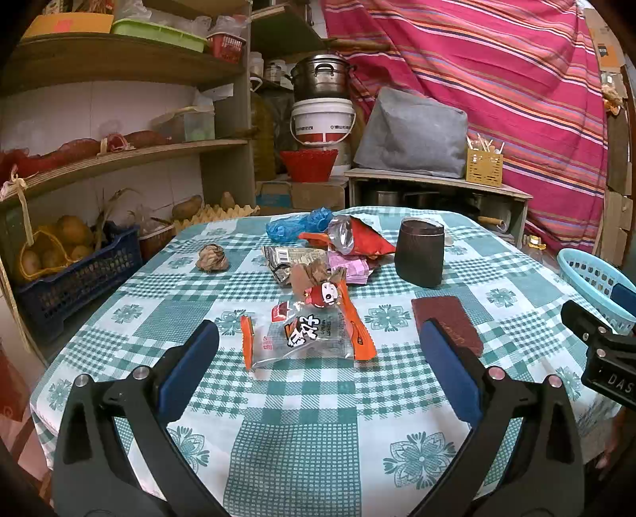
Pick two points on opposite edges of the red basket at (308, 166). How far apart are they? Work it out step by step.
Actual span ≈ 18.4 cm
Edge pixels: (285, 165), (333, 165)
Span in the image = 333 − 285 = 48 px
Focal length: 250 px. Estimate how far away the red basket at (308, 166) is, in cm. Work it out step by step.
Distance from the camera = focal length × actual span / span in the image = 250 × 18.4 / 48 = 95.8 cm
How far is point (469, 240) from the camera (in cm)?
41.2
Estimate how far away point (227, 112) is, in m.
0.774
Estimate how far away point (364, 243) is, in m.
0.316
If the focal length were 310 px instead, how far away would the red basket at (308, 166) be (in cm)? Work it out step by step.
Distance from the camera = focal length × actual span / span in the image = 310 × 18.4 / 48 = 118.8 cm
